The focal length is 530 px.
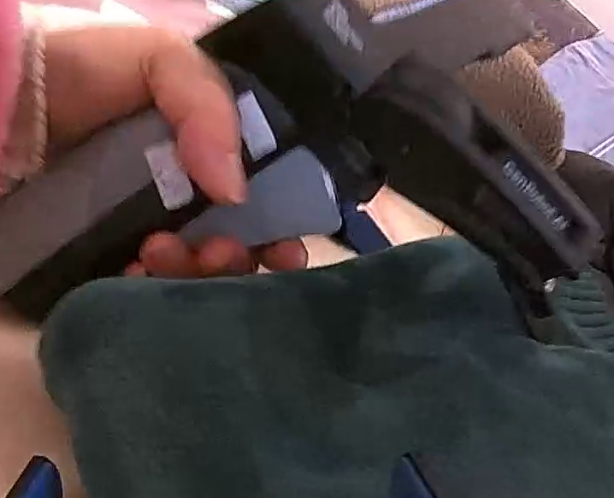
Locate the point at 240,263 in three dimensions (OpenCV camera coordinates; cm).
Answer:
(-1.9, 0.4, 15.4)

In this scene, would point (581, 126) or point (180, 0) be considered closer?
point (180, 0)

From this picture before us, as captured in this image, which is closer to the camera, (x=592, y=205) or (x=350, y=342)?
(x=350, y=342)

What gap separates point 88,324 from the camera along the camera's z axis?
0.390 feet

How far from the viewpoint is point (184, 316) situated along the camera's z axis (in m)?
0.128

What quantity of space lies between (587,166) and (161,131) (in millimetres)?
363

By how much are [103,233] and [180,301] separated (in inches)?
1.43

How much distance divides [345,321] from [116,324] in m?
0.062

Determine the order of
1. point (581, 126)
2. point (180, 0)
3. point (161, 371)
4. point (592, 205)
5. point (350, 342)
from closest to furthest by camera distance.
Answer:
point (161, 371)
point (350, 342)
point (592, 205)
point (180, 0)
point (581, 126)

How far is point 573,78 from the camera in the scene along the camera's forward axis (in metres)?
1.076

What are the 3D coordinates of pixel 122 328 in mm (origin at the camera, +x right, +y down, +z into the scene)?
(-44, 19, 120)

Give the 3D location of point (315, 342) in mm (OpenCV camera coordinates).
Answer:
(2, 25, 139)

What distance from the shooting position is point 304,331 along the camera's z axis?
140 millimetres

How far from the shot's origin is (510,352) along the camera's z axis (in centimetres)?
15.6

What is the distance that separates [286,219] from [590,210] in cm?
33.1

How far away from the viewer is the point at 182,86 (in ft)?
0.451

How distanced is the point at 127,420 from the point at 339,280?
7.1 centimetres

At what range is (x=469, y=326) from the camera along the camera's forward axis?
15.8 cm

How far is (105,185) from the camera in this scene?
0.144 m

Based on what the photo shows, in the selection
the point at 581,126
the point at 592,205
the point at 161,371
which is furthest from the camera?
the point at 581,126

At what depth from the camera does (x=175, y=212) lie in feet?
0.487

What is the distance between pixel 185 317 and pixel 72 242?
46 mm

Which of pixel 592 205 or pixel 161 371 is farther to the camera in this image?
pixel 592 205
